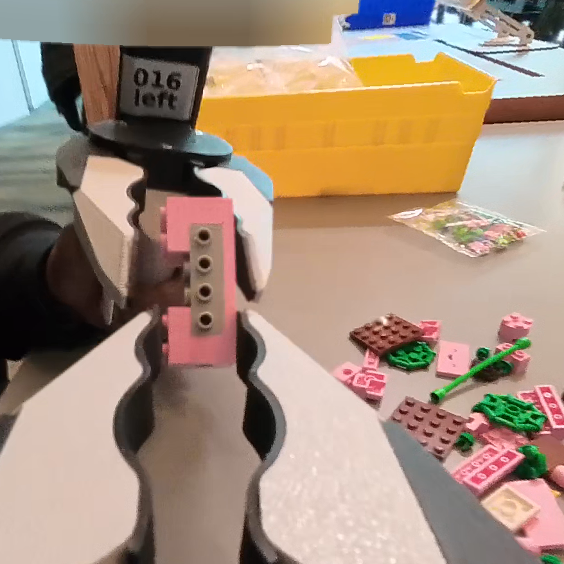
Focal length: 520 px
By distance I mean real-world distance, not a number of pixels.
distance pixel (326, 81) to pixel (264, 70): 0.073 m
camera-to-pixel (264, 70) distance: 0.647 m
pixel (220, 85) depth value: 0.637 m
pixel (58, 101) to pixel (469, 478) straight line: 2.357 m
